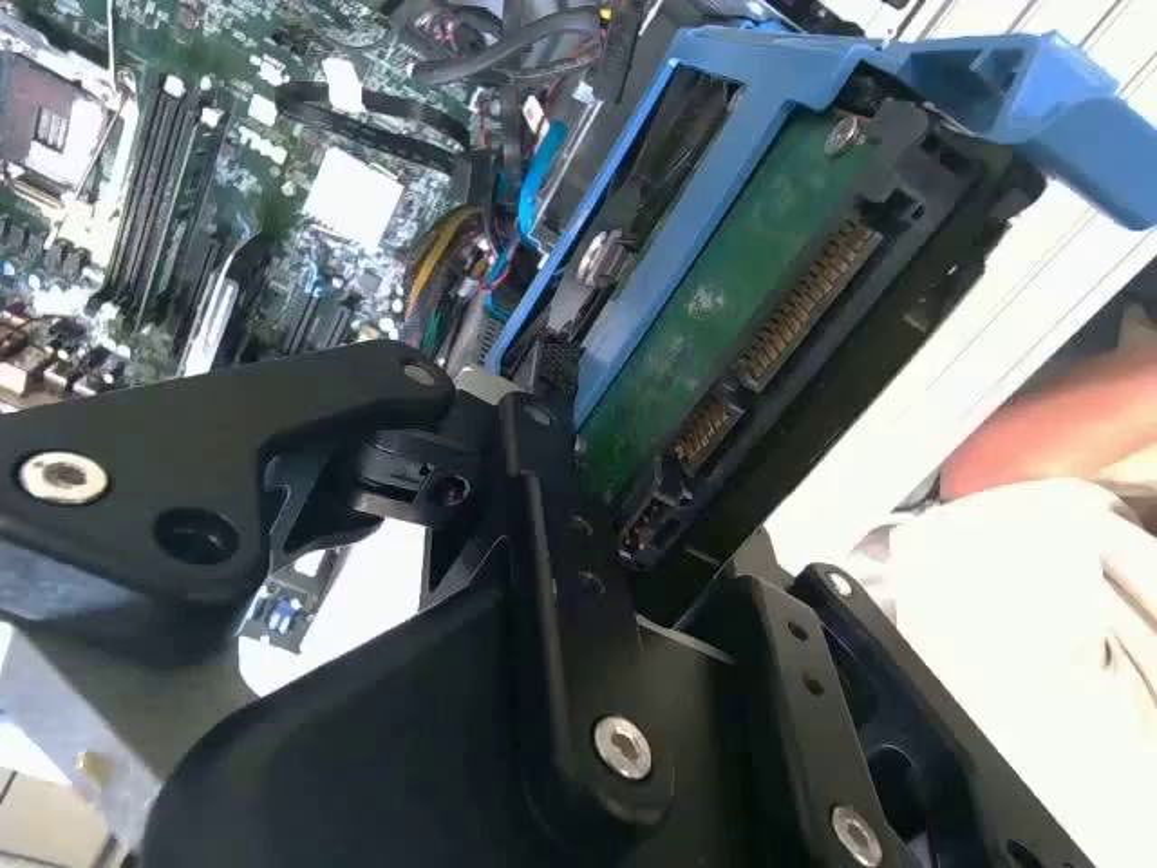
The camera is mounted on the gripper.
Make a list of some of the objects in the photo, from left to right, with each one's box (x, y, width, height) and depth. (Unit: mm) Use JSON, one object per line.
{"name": "green computer motherboard", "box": [16, 0, 454, 329], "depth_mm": 399}
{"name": "black cable bundle", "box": [275, 81, 195, 94], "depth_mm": 272}
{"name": "black cable bundle", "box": [412, 7, 188, 78], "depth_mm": 210}

